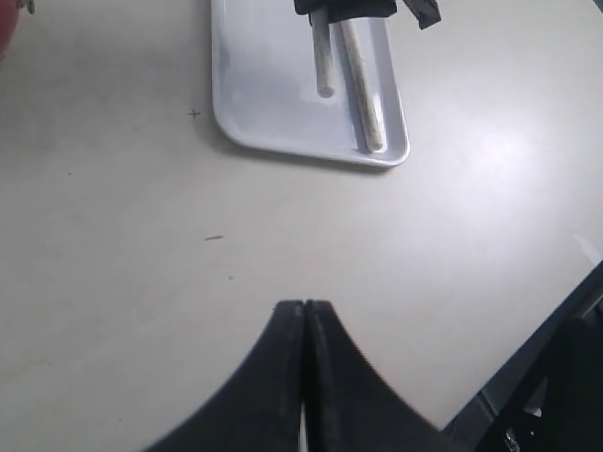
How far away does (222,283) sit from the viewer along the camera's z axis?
1.164ft

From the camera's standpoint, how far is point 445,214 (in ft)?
1.546

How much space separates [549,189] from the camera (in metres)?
0.549

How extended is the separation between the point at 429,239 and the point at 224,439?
408 millimetres

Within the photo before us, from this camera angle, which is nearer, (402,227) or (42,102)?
(42,102)

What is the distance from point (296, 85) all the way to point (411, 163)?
0.135m

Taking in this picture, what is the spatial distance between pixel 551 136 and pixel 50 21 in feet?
1.766

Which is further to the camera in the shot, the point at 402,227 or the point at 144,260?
the point at 402,227

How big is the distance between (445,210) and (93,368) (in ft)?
1.086

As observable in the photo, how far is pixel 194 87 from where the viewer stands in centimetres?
40.0

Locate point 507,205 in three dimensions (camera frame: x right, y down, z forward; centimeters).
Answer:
(21.6, -2.2, 51.2)

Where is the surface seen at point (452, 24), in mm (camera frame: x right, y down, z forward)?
(181, -244, 582)

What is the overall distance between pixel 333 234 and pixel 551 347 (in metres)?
0.258

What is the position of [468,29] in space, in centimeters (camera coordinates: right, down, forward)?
(20.5, -24.2, 59.3)

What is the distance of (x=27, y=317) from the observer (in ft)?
0.975

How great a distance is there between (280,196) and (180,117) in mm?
101

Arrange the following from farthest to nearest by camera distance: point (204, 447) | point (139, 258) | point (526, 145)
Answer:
1. point (526, 145)
2. point (139, 258)
3. point (204, 447)

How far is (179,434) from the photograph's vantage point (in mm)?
66

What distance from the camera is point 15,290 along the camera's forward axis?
11.79 inches

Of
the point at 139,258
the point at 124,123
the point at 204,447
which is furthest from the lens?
the point at 124,123

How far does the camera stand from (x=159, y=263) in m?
0.341

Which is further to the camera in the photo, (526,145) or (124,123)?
(526,145)

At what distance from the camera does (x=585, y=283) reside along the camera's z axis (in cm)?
52.1
